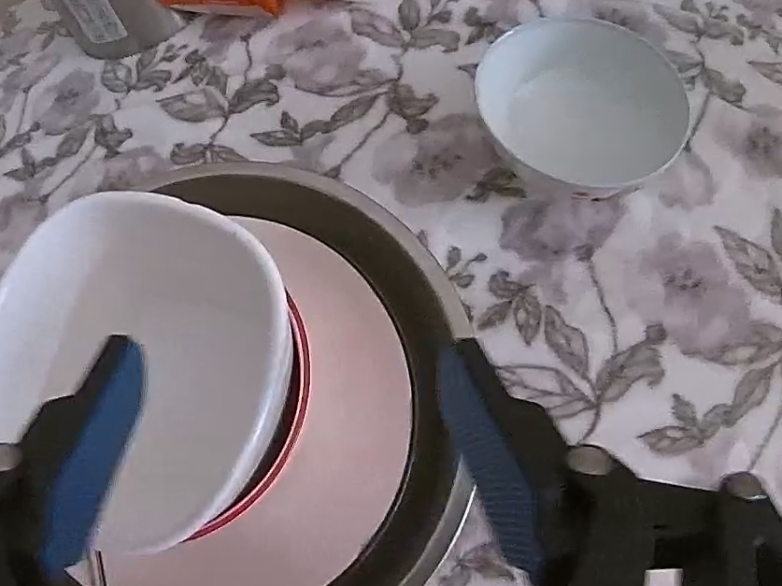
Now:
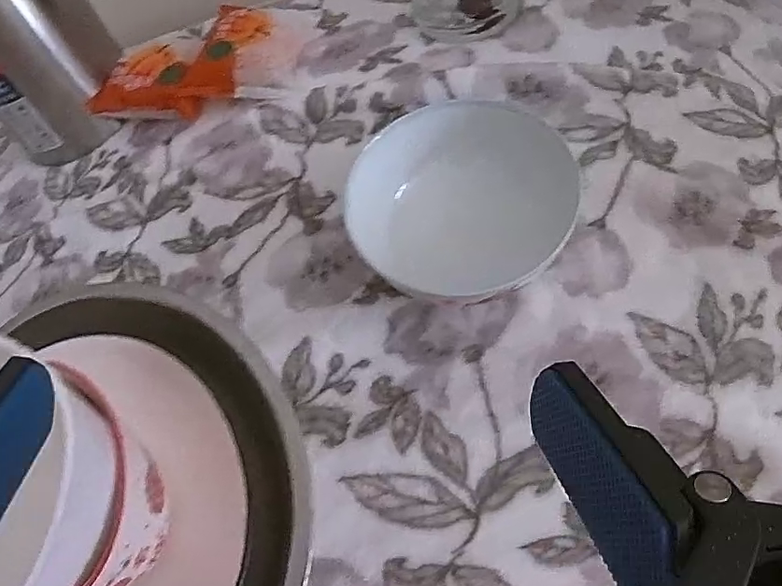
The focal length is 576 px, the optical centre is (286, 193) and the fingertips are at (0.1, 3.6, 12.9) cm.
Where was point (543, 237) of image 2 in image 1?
[655, 145]
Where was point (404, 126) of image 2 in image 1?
[522, 34]
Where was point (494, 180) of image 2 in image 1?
[608, 91]
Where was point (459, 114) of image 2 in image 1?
[574, 29]
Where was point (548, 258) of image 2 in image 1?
[666, 164]
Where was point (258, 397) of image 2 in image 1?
[416, 277]
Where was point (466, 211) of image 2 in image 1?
[585, 116]
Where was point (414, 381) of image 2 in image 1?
[531, 276]
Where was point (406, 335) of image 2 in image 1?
[520, 232]
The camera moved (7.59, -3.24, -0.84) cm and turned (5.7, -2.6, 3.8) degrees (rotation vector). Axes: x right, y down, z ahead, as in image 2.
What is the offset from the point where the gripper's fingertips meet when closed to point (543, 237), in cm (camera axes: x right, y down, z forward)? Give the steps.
In image 1: (655, 145)
Lens distortion: too large to triangulate
Depth ≈ 24.8 cm
Right of the camera ≈ 11.9 cm
Down from the camera ≈ 2.0 cm
From the fingertips = (right, down, depth) − fingertips = (11.9, 2.0, 24.8) − (0.1, 3.6, 12.9) = (11.8, -1.6, 11.9) cm
Between the fingers? no
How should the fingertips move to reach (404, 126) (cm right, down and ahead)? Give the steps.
In image 1: (522, 34)
Lens distortion: too large to triangulate
Depth ≈ 29.8 cm
Right of the camera = (x − centre x) × depth ÷ focal length = (404 − 286) × 29.8 ÷ 576 = 6.1 cm
Down from the camera = (y − centre y) × depth ÷ focal length = (126 − 193) × 29.8 ÷ 576 = -3.5 cm
From the fingertips = (right, down, depth) − fingertips = (6.1, -3.5, 29.8) − (0.1, 3.6, 12.9) = (6.0, -7.1, 16.9) cm
Between the fingers? no
